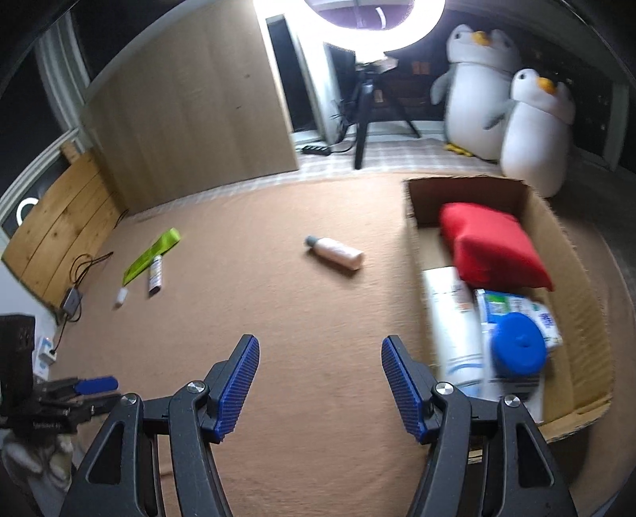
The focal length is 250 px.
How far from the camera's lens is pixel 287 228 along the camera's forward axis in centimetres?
31.6

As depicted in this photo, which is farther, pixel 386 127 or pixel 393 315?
pixel 386 127

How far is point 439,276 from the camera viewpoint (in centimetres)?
19.5

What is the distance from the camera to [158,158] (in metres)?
0.42

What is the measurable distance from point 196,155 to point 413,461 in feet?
1.87

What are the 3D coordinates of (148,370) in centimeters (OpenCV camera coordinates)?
(-20.7, 11.5, 22.8)

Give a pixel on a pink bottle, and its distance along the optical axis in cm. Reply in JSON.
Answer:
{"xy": [336, 253], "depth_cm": 25.0}

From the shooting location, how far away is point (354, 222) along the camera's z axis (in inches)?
11.61

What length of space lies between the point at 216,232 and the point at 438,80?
482mm

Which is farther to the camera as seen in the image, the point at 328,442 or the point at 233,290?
the point at 233,290

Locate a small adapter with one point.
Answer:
[72,298]

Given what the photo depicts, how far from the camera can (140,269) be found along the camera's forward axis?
34.5cm

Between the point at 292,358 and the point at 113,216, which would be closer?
the point at 292,358

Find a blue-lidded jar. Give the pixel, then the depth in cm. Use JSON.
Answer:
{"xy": [517, 350], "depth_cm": 11.2}

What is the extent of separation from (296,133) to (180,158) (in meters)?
0.26

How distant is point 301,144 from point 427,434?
0.55 meters

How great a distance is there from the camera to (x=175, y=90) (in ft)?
1.02

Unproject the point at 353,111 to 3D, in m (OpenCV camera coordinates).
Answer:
(0.062, -0.296, 0.367)

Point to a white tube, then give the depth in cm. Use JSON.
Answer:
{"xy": [453, 318], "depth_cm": 16.1}

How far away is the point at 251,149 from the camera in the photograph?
0.40 meters

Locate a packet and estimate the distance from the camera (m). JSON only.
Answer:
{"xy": [512, 307], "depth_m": 0.144}

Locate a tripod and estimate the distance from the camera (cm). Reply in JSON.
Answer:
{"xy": [366, 119], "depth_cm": 33.4}

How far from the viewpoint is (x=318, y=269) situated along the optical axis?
0.857ft
